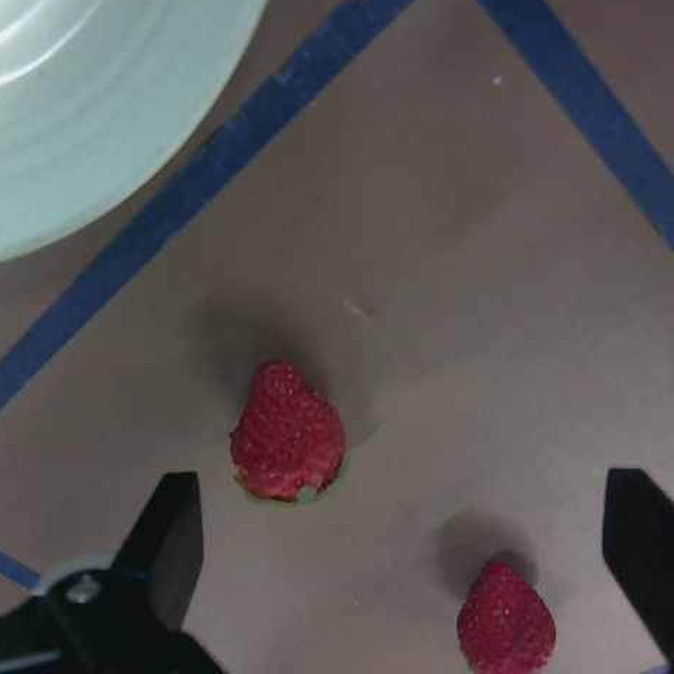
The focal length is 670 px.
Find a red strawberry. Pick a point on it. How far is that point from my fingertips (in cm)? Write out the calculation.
Where the fingertips would meet: pixel (399, 489), depth ≈ 15.9 cm
Red strawberry: pixel (287, 439), depth ≈ 16.9 cm
Ahead = object depth - fingertip depth = 16.9 - 15.9 = 1.0 cm
Right of the fingertips ≈ -2.8 cm
Down from the fingertips ≈ -1.0 cm
Distance = sqrt(ahead^2 + right^2 + down^2) = sqrt(1.0^2 + (-2.8)^2 + (-1.0)^2) = 3.1 cm
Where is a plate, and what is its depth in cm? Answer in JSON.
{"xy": [33, 101], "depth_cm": 14.1}
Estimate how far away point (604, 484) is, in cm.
20.1
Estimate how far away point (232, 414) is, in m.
0.196
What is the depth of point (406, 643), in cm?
24.8
